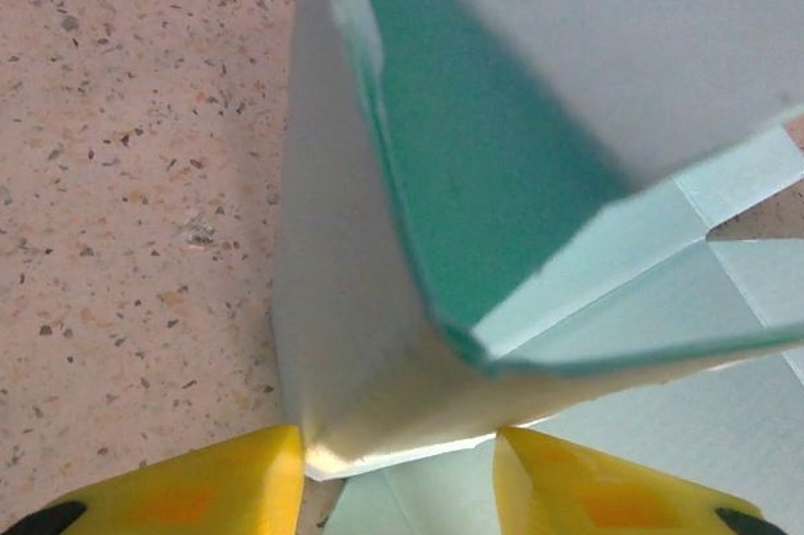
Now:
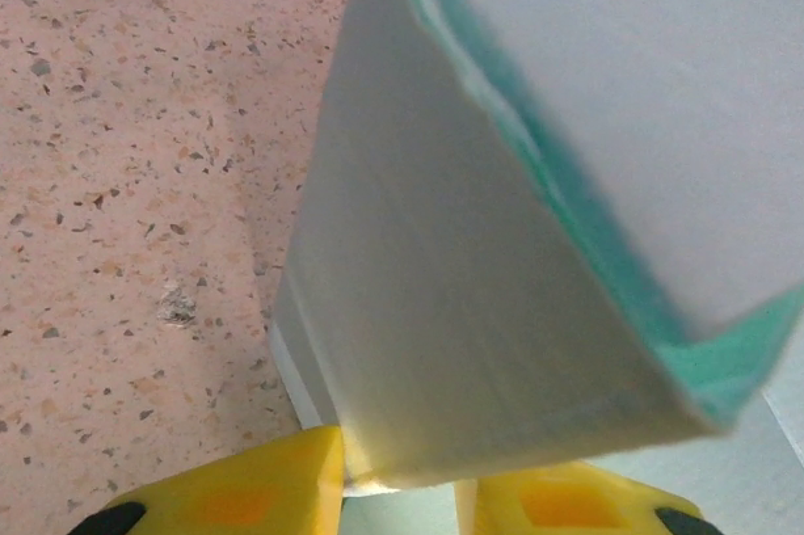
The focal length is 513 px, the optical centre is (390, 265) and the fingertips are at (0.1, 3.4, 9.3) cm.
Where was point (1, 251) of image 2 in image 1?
[41, 182]
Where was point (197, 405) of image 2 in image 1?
[218, 317]
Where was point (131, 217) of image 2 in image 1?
[155, 153]
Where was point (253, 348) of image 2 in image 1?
[267, 268]
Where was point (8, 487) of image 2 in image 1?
[55, 381]
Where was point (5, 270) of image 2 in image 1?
[45, 198]
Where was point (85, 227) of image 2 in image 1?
[114, 162]
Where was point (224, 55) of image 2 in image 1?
[235, 11]
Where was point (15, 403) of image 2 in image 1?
[57, 310]
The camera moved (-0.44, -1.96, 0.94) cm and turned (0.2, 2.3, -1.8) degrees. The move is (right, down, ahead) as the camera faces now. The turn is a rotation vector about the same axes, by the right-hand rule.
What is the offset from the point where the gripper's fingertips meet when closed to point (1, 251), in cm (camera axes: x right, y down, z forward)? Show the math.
In image 1: (41, 182)
Lens distortion: small
Corrected for the turn = (41, 182) rotated by (-0.2, -2.3, 1.8) degrees = (13, 170)
Parallax in y = 170 − 251 = -81 px
Pixels from centre = 170 − 265 = -95 px
Depth = (focal length × move down − pixels from centre × move ahead) ÷ parallax = (513 × (-1.96) − (-95) × 0.94) ÷ (-81) = (-1005.48 − (-89.3)) ÷ (-81) = -916.18 ÷ (-81) = 11.3 cm
Right of the camera ≈ -8.7 cm
Down from the camera ≈ -0.3 cm
From the fingertips = (right, down, depth) − fingertips = (-8.7, -0.3, 11.3) − (0.1, 3.4, 9.3) = (-8.8, -3.7, 2.0) cm
Between the fingers? no
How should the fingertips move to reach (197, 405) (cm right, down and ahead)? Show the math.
In image 1: (218, 317)
Lens distortion: small
Corrected for the turn = (218, 317) rotated by (-0.2, -2.3, 1.8) degrees = (193, 314)
Parallax in y = 314 − 405 = -91 px
Pixels from centre = 314 − 265 = 49 px
Depth = (focal length × move down − pixels from centre × move ahead) ÷ parallax = (513 × (-1.96) − 49 × 0.94) ÷ (-91) = (-1005.48 − 46.06) ÷ (-91) = -1051.54 ÷ (-91) = 11.6 cm
Right of the camera = (x − centre x) × depth ÷ focal length = (197 − 390) × 11.6 ÷ 513 = -4.4 cm
Down from the camera = (y − centre y) × depth ÷ focal length = (405 − 265) × 11.6 ÷ 513 = 3.2 cm
From the fingertips = (right, down, depth) − fingertips = (-4.4, 3.2, 11.6) − (0.1, 3.4, 9.3) = (-4.5, -0.2, 2.3) cm
Between the fingers? no
